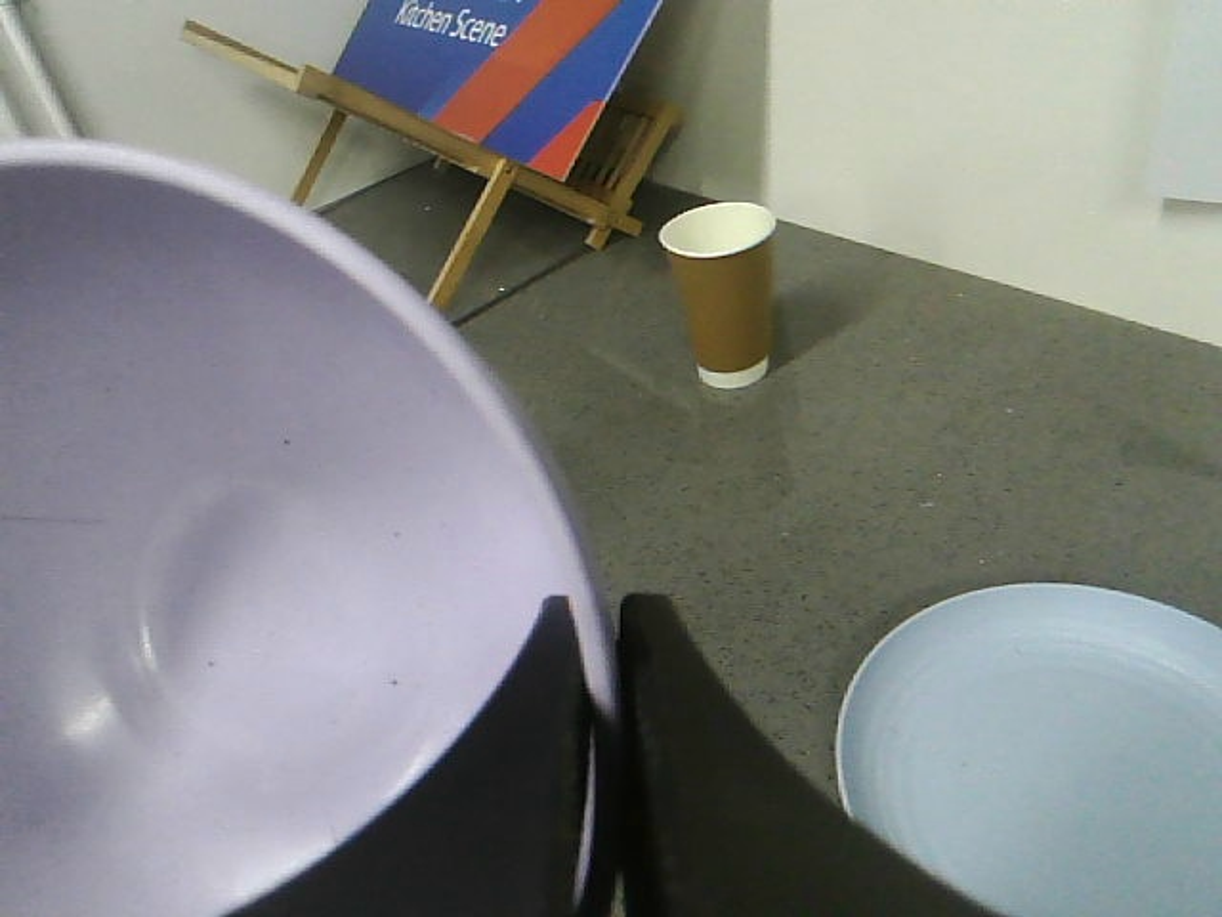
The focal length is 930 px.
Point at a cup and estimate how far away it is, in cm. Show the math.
Location: (722, 268)
Edges: (716, 203), (716, 386)
Size in pixels = 386 - 203 = 183 px
True size: about 14.8 cm
Depth = focal length * true size / size in pixels = 930 * 14.8 / 183 = 75.2 cm
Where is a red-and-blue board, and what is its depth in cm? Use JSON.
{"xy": [516, 75], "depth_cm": 90.2}
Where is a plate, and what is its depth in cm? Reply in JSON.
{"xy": [1028, 736], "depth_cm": 47.4}
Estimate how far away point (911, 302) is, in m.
0.831
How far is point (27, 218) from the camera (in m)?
0.119
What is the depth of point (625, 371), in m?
0.823
